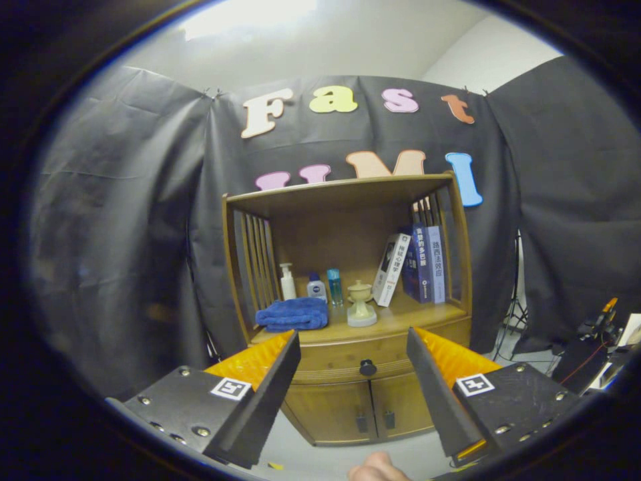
<question>Depth to point column 352, row 159, please. Reply in plain English.</question>
<answer>The estimated depth of point column 352, row 159 from the camera is 0.84 m.</answer>
<question>Depth to point column 460, row 150, please. Reply in plain English.</question>
<answer>The estimated depth of point column 460, row 150 from the camera is 0.83 m.</answer>
<question>Depth to point column 405, row 158, please. Reply in plain English.</question>
<answer>The estimated depth of point column 405, row 158 from the camera is 0.83 m.</answer>
<question>Depth to point column 385, row 386, please. Reply in plain English.</question>
<answer>The estimated depth of point column 385, row 386 from the camera is 0.40 m.</answer>
